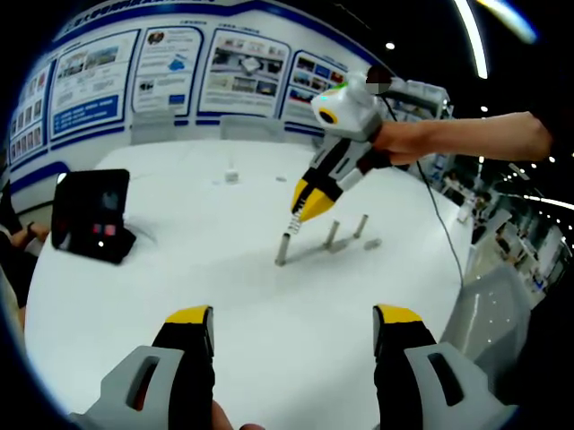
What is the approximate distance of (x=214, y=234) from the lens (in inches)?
12.56

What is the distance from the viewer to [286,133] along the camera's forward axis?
7.701 ft

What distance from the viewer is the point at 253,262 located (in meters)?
0.288

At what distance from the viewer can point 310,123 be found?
95.31 inches

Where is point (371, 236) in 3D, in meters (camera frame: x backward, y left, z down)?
(-0.428, -0.196, 0.042)

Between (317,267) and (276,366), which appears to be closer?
(276,366)

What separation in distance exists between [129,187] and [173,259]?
12.49 inches

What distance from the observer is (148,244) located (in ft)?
0.831

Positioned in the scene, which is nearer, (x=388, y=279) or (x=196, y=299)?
(x=196, y=299)

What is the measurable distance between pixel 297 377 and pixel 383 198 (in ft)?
2.325

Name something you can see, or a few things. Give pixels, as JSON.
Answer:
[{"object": "spring", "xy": [294, 218]}]

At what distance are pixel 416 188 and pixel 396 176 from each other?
201 mm

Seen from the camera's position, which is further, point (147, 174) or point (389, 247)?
point (147, 174)

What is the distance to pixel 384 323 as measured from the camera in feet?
0.283

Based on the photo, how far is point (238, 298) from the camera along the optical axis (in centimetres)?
22.6

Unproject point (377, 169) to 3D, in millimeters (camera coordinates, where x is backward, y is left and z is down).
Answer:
(-1194, -604, -345)

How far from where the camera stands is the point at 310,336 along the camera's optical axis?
20.1cm

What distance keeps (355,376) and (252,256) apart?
0.764 ft
